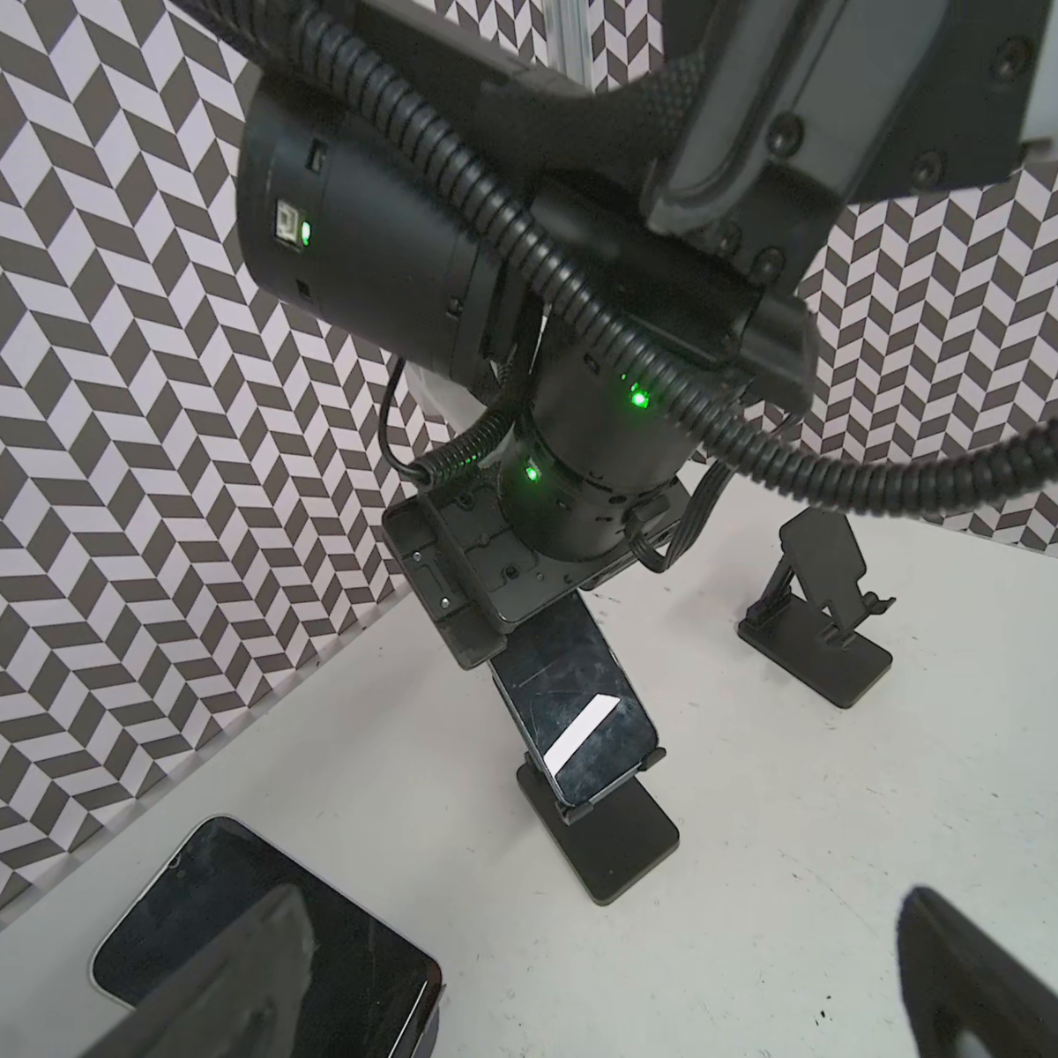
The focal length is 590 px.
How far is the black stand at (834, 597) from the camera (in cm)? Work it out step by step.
Real span ≈ 10.5 cm
Edges: (784, 668), (862, 559)
Apparent span = √((862 - 784)² + (668 - 559)²) = 134 px
Depth = focal length × real span / apparent span = 590 × 10.5 / 134 = 46.2 cm
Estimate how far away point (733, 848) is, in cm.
38.8
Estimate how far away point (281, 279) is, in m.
0.148
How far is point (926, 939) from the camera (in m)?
0.081
